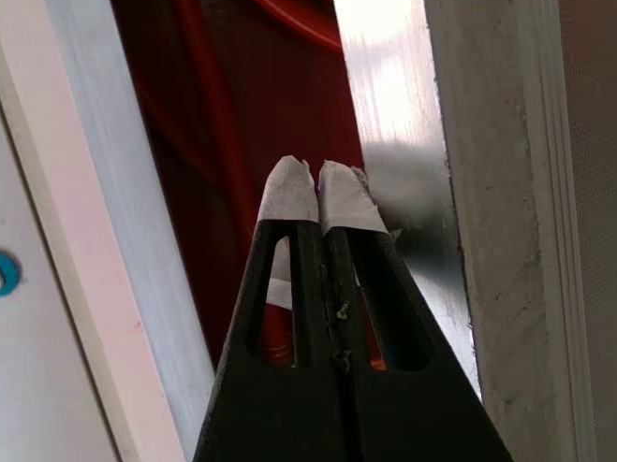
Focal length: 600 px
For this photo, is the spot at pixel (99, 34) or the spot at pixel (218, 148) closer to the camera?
The spot at pixel (99, 34).
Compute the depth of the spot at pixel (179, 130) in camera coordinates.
50.3 cm.
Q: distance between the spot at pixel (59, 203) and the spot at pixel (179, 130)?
15.5 cm.
